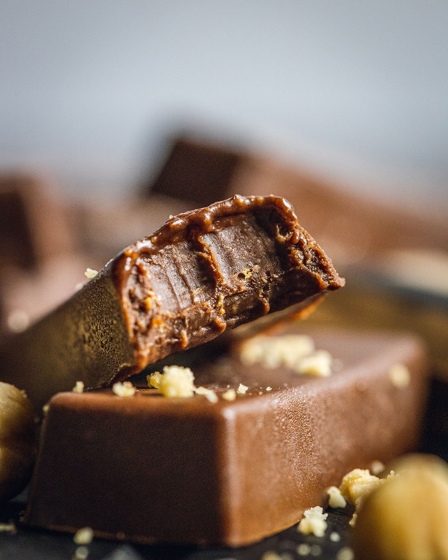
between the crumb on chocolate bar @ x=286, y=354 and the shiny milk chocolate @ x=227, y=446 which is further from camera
crumb on chocolate bar
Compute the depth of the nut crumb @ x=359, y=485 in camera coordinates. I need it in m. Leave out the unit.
0.095
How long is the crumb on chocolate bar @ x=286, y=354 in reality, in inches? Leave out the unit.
0.5
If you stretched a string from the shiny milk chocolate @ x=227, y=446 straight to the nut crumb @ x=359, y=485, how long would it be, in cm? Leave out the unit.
1.8
